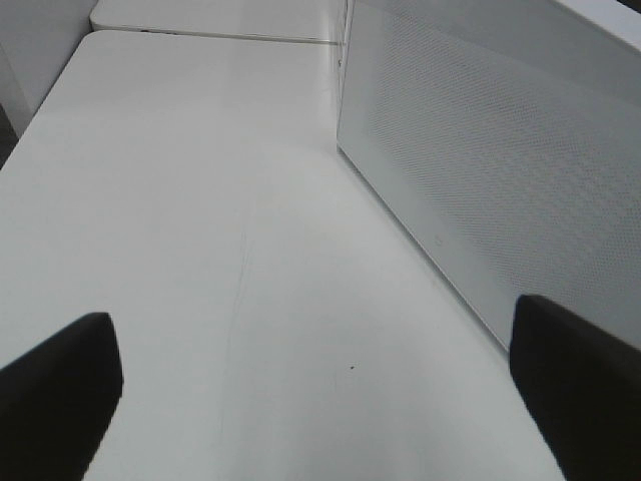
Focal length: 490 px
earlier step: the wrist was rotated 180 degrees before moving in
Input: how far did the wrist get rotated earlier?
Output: 180 degrees
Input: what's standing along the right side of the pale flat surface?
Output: a grey panel covered in tiny holes is standing next to it on the right.
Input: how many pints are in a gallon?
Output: 8 pints
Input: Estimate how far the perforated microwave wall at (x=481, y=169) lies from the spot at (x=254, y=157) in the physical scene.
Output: ~27.6 cm
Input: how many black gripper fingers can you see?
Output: two
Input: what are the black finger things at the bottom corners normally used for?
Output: they're used for gripping and holding objects.
